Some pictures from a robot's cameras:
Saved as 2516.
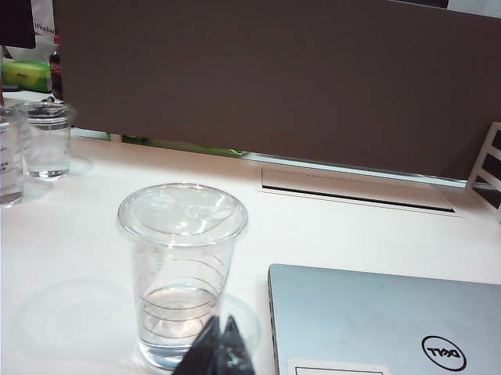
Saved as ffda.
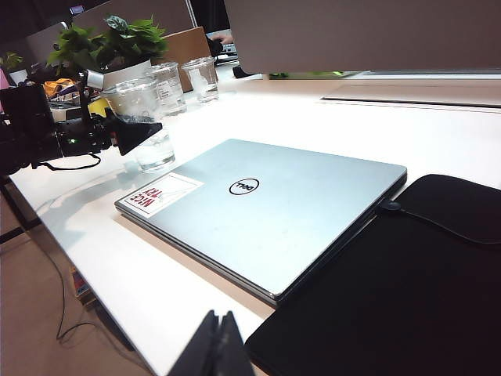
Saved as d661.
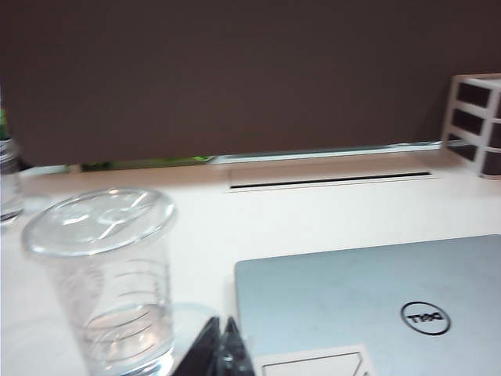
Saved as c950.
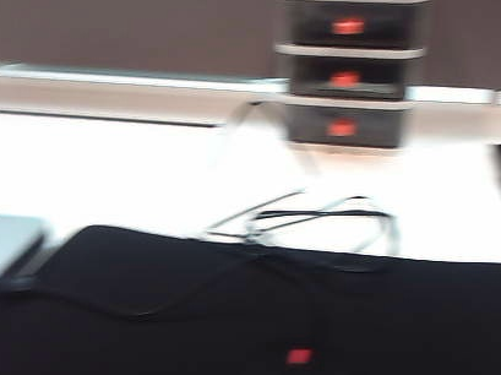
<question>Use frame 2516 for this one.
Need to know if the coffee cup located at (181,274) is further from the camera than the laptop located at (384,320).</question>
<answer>No</answer>
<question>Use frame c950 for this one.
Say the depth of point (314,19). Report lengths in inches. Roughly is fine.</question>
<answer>20 inches</answer>
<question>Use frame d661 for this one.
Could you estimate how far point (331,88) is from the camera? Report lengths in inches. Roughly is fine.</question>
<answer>27 inches</answer>
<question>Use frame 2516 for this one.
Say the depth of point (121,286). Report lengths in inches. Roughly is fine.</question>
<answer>15 inches</answer>
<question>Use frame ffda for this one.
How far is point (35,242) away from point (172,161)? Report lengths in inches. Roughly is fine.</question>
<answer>76 inches</answer>
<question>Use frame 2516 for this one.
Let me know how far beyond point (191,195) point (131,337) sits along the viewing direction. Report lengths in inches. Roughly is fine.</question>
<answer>2 inches</answer>
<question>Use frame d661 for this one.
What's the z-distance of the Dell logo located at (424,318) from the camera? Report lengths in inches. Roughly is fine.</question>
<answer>12 inches</answer>
